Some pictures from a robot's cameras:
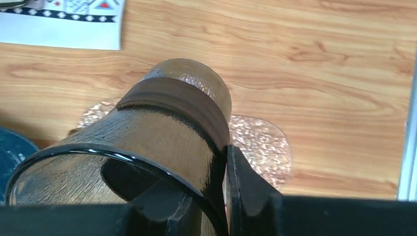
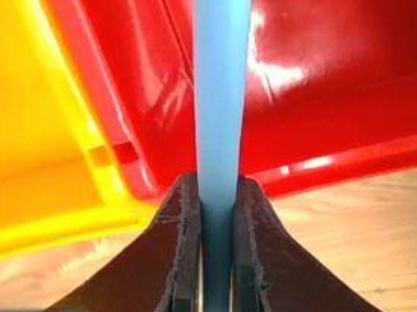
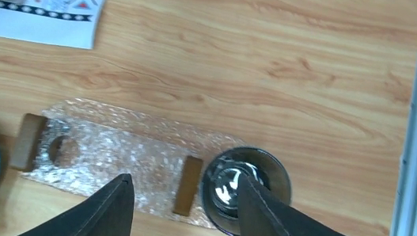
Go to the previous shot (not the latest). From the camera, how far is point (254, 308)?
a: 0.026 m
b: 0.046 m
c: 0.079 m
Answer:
c: 0.079 m
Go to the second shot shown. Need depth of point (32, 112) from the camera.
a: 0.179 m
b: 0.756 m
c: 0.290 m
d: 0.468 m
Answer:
c: 0.290 m
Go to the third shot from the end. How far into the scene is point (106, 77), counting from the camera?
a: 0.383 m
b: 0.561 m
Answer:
a: 0.383 m
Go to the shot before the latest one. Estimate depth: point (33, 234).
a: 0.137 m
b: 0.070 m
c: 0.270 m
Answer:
c: 0.270 m
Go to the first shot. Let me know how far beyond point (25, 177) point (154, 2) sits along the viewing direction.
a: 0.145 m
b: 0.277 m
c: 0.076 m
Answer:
b: 0.277 m
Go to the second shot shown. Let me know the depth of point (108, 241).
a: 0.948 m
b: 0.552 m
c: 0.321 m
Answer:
c: 0.321 m
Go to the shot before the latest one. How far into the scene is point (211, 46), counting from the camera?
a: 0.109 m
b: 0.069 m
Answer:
a: 0.109 m
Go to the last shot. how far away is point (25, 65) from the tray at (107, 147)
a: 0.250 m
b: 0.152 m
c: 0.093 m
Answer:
b: 0.152 m
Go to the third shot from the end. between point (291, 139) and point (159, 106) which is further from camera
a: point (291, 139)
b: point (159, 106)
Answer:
a: point (291, 139)
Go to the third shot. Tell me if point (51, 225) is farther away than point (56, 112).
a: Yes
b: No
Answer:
b: No
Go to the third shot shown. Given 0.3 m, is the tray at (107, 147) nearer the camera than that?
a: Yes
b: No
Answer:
b: No
